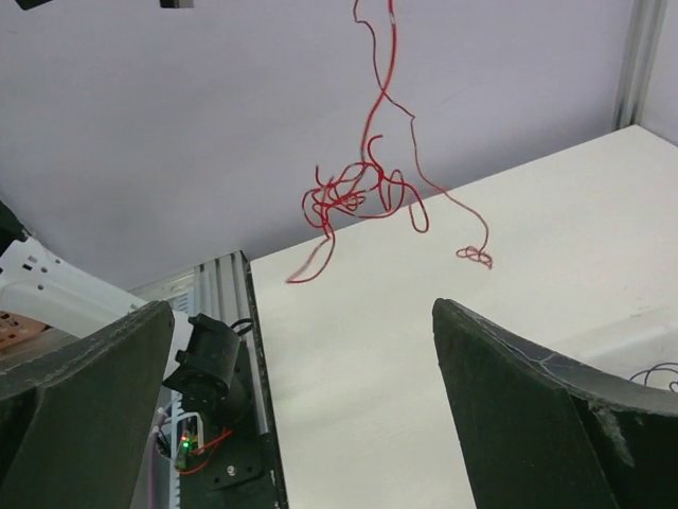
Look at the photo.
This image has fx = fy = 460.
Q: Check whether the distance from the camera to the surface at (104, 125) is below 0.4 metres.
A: no
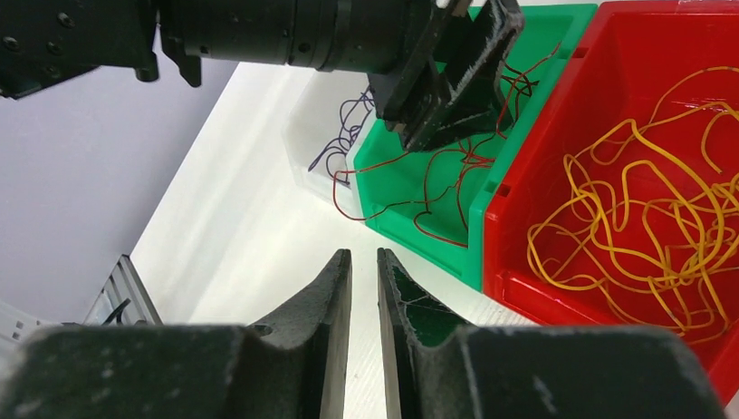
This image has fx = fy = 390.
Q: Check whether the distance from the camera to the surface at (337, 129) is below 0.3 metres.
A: no
